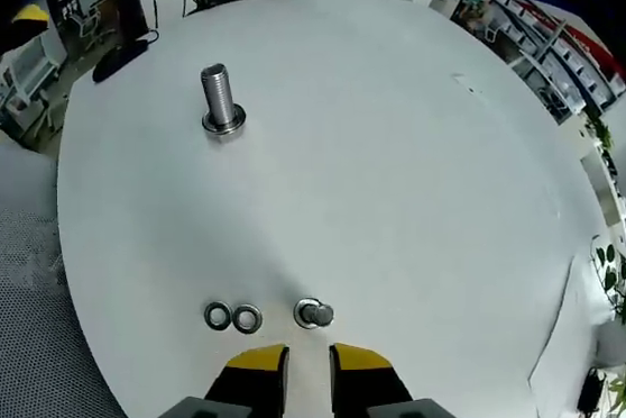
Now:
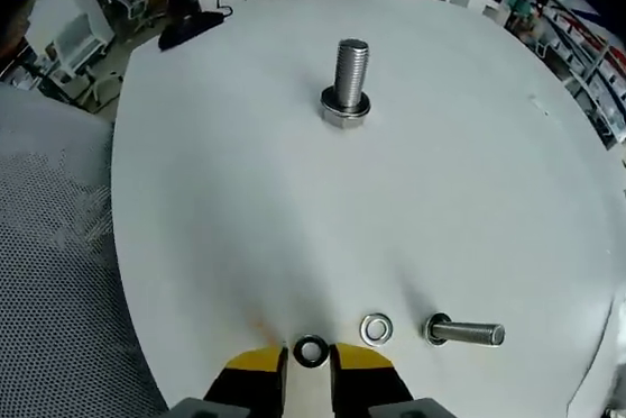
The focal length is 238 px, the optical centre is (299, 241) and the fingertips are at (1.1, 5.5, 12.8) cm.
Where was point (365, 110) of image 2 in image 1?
[238, 123]
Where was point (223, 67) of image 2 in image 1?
[141, 96]
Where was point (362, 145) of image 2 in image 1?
[238, 156]
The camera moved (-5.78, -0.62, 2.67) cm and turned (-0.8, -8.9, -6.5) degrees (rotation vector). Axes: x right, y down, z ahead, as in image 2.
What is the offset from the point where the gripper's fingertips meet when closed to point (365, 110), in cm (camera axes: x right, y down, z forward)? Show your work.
Same point in image 1: (238, 123)
Lens distortion: too large to triangulate
Depth by eye ≈ 14.9 cm
Right of the camera ≈ 4.8 cm
Down from the camera ≈ -9.5 cm
Offset = (right, down, depth) − fingertips = (4.8, -9.5, 14.9) − (1.1, 5.5, 12.8) = (3.7, -15.0, 2.1) cm
Would closing now pinch that exact spot? no
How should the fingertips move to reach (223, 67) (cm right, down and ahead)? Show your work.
Same point in image 1: (141, 96)
Lens distortion: too large to triangulate
Depth by eye ≈ 19.6 cm
Right of the camera ≈ -8.2 cm
Down from the camera ≈ -18.7 cm
Offset = (right, down, depth) − fingertips = (-8.2, -18.7, 19.6) − (1.1, 5.5, 12.8) = (-9.3, -24.2, 6.8) cm
Would closing now pinch that exact spot? no
